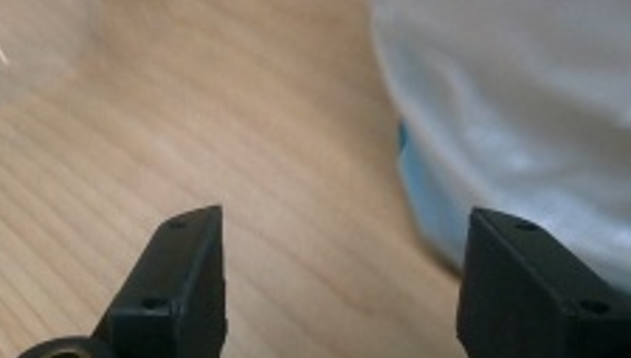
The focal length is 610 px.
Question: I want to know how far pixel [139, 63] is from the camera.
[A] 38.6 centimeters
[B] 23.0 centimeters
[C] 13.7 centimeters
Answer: B

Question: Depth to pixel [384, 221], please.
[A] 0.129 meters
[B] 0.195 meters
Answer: B

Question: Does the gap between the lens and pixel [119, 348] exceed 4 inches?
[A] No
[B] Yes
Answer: A

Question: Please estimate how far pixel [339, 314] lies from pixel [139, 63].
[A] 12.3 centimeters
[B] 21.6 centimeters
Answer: A

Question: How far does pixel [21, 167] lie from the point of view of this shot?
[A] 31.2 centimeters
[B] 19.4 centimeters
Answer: B

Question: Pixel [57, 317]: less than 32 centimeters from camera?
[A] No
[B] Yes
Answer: B

